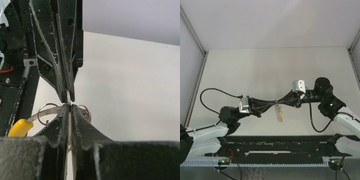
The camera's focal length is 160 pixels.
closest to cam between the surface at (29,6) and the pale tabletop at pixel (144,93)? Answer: The surface at (29,6) is closer to the camera.
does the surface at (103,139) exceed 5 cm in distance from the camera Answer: yes
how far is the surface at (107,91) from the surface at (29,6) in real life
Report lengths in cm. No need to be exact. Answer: About 39 cm, straight-line.
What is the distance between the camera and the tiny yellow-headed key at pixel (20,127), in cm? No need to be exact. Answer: Estimated at 15 cm.
